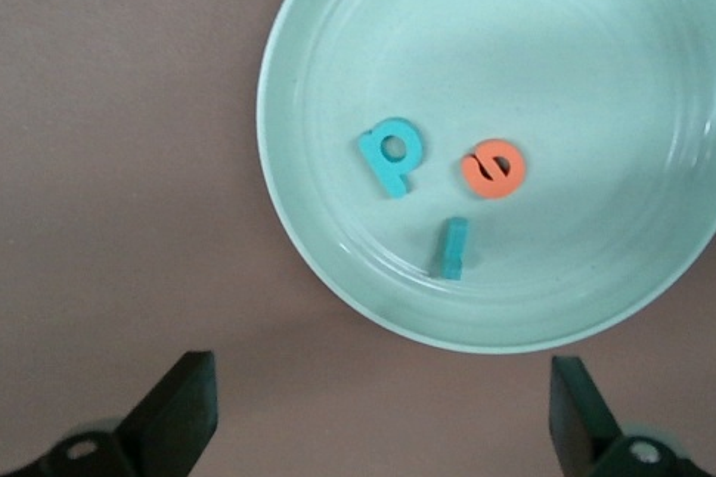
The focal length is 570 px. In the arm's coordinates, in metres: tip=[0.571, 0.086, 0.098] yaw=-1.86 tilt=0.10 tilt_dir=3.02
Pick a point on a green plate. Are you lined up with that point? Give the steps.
Green plate: pixel (585, 25)
Where the gripper would land: (396, 249)
Offset right in the image ≈ 0.082 m
Offset up in the image ≈ 0.097 m
Image right, in the arm's axes = (cos(yaw), sin(yaw)) = (cos(-1.86), sin(-1.86)) = (-0.285, -0.958)
Image up, in the arm's axes = (-sin(yaw), cos(yaw)) = (0.958, -0.285)
Move = offset right × image right + offset up × image up = 0.082 × (-0.285, -0.958) + 0.097 × (0.958, -0.285) = (0.070, -0.106) m
Goal = tip + move = (0.571, 0.086) + (0.070, -0.106) = (0.641, -0.020) m
Length of the move = √(0.070² + (-0.106)²) = 0.127 m
Lined up (within 0.02 m)? 0.127 ≥ 0.02, so no
